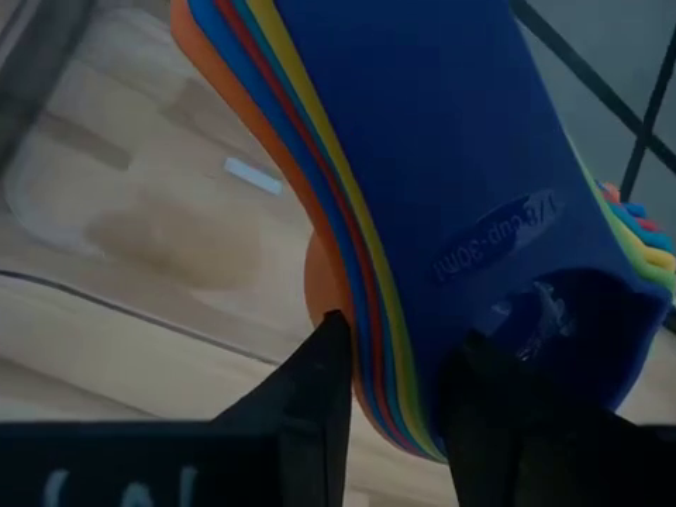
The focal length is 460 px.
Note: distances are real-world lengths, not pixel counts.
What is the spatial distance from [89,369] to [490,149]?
26.6 cm

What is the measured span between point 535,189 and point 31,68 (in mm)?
271

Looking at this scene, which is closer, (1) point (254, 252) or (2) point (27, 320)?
(2) point (27, 320)

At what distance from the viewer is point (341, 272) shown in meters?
0.092

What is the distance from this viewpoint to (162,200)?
11.13 inches

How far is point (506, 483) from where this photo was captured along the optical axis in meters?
0.062

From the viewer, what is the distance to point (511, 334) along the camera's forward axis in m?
0.104

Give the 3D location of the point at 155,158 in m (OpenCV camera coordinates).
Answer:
(-0.111, -0.058, 0.281)

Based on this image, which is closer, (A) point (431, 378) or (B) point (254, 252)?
(A) point (431, 378)

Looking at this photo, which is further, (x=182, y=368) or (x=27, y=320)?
(x=182, y=368)

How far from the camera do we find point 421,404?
0.306ft

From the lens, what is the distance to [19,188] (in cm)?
25.2

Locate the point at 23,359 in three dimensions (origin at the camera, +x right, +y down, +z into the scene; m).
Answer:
(-0.173, 0.058, 0.254)

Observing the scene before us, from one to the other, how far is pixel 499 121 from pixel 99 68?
0.263 m

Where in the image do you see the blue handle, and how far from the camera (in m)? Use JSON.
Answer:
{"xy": [492, 241], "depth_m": 0.084}

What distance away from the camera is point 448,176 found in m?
0.083

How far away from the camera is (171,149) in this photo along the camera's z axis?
0.933 feet

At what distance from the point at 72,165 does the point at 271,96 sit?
228mm
